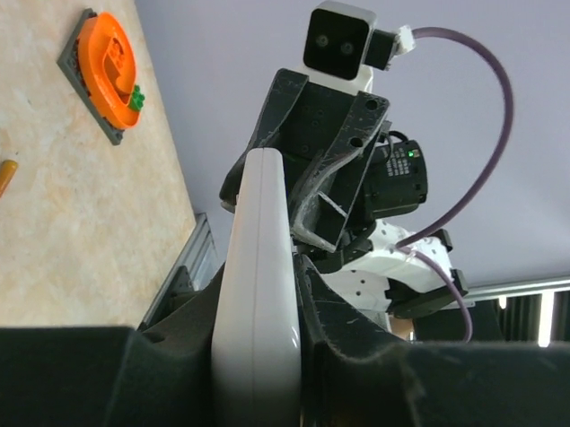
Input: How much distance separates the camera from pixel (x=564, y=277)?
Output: 0.923 meters or so.
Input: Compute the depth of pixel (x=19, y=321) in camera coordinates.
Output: It's about 0.315 meters away.
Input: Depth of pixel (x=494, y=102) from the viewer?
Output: Its depth is about 0.777 meters.
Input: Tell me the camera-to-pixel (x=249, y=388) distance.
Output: Maybe 0.066 meters.
